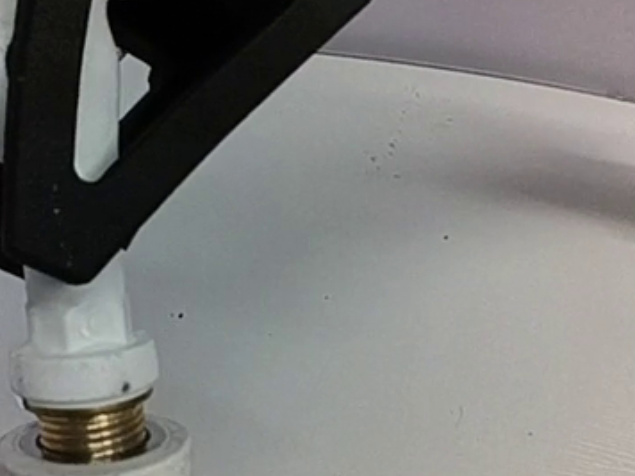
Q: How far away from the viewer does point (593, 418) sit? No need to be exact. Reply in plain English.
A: Point (593, 418) has a depth from the camera of 40 cm.
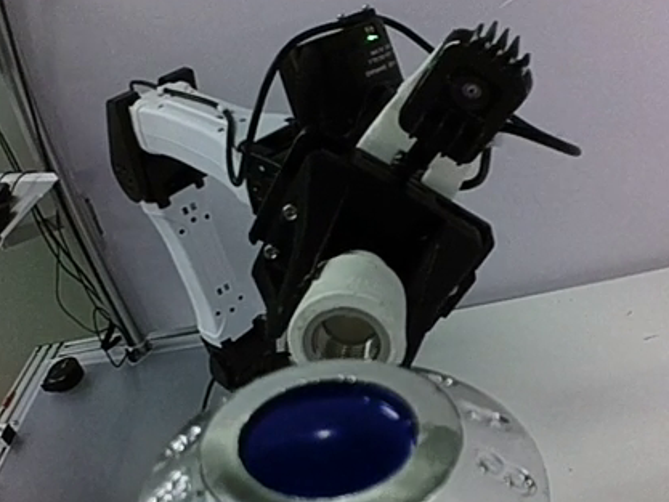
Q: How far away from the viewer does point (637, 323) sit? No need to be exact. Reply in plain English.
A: Point (637, 323) has a depth from the camera of 72 cm.
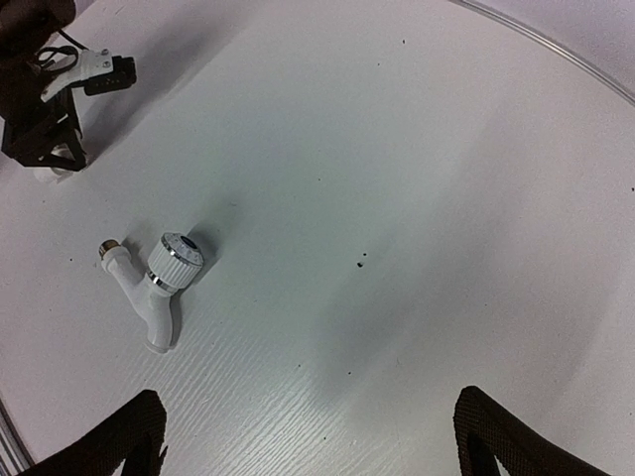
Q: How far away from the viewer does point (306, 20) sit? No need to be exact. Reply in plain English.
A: Point (306, 20) has a depth from the camera of 33 cm.
